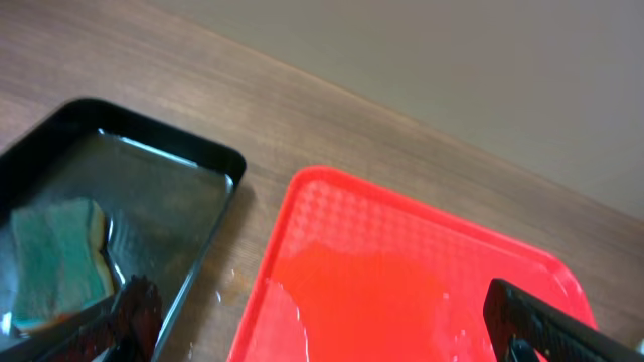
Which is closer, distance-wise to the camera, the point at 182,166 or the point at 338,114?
the point at 182,166

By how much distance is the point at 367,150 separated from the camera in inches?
18.80

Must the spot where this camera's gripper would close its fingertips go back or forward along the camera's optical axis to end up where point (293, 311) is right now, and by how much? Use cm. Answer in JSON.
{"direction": "forward", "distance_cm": 20.8}

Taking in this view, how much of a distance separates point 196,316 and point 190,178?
0.144m

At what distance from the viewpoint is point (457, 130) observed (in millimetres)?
569

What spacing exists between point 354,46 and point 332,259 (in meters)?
0.328

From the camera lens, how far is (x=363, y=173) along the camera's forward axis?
0.447 metres

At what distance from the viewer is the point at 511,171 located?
1.863 feet

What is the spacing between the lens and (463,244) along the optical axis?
0.423m

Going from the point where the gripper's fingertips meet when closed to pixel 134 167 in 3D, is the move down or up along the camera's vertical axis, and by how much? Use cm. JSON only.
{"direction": "up", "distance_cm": 4.9}

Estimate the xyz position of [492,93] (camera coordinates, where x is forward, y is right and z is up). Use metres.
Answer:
(0.508, 0.266, 0.139)

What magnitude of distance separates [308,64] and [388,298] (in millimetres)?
380

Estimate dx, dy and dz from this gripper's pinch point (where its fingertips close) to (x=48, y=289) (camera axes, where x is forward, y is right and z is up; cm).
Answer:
(13.3, -19.3, -4.2)

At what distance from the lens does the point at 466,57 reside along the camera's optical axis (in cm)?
47.7

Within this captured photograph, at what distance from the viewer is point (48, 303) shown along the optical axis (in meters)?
0.224

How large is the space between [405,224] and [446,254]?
6.2 centimetres

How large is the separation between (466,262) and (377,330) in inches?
6.24

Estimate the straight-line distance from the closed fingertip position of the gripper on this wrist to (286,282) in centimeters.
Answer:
23.4

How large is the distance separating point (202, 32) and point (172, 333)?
45.2 cm

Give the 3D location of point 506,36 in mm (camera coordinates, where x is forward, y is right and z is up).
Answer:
(445, 253, 200)

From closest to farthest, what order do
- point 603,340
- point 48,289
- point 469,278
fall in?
point 603,340 < point 48,289 < point 469,278

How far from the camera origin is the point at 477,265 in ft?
1.342

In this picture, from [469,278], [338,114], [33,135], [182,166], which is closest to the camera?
[33,135]

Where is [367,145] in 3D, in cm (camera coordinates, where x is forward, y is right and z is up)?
(48.5, 6.7, 5.4)

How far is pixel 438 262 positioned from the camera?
0.392 metres

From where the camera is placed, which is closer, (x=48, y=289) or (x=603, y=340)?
(x=603, y=340)

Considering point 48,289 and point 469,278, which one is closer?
point 48,289
